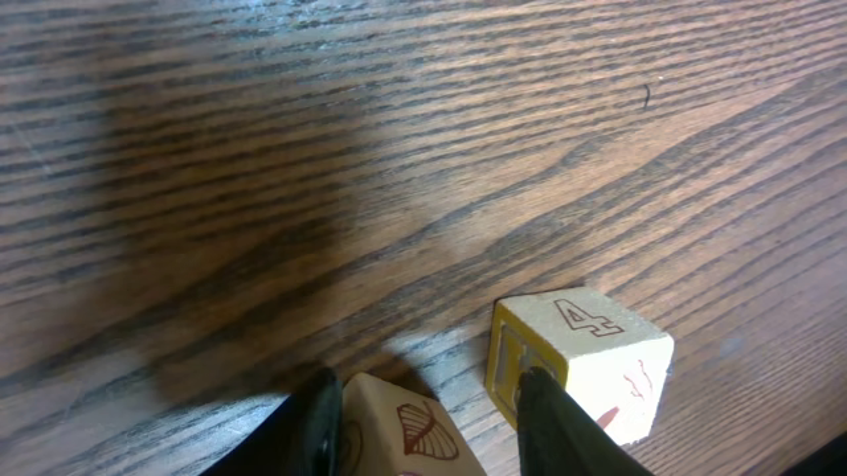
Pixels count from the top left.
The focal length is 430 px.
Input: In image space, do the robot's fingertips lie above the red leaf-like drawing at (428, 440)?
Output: yes
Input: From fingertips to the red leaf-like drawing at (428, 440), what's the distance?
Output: 1.0 cm
